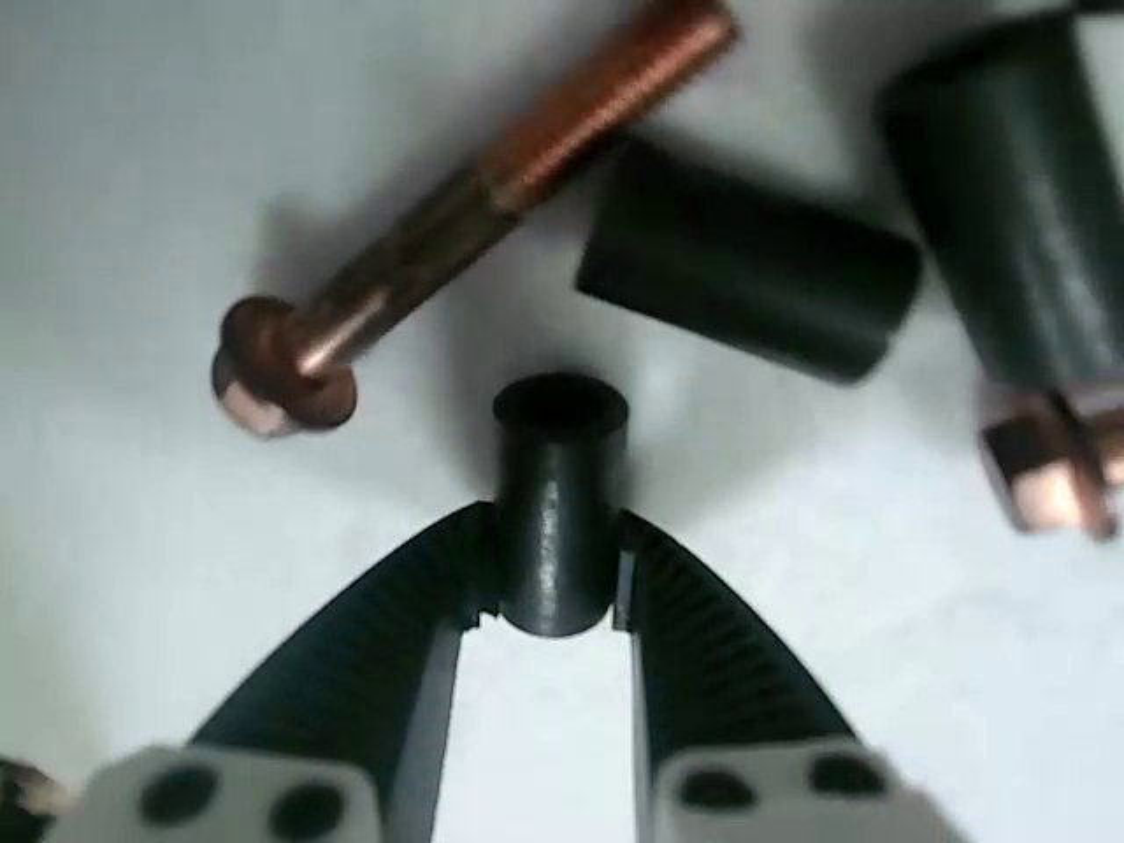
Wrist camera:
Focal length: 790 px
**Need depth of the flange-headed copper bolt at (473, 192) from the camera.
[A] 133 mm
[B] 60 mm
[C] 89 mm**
C

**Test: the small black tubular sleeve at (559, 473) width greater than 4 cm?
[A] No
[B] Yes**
A

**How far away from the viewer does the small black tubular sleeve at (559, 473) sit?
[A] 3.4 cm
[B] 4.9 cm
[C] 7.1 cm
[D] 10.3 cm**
D

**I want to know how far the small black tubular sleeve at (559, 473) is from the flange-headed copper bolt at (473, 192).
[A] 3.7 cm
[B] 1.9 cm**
A

